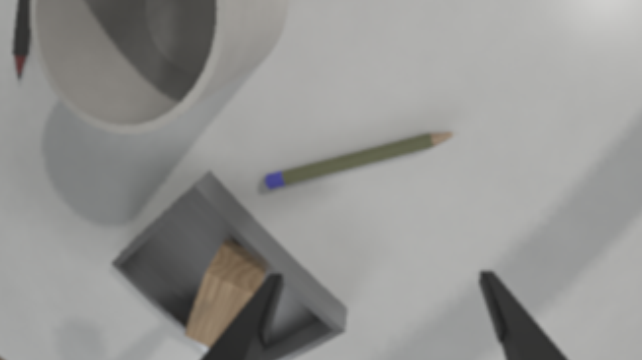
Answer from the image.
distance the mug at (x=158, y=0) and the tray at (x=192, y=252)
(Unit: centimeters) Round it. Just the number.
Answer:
15
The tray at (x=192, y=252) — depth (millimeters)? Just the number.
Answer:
261
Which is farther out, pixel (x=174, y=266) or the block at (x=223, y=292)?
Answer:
pixel (x=174, y=266)
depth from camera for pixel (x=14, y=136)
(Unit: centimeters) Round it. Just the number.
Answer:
25
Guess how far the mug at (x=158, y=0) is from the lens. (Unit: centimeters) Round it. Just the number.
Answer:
20
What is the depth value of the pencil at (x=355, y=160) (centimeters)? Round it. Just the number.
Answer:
22
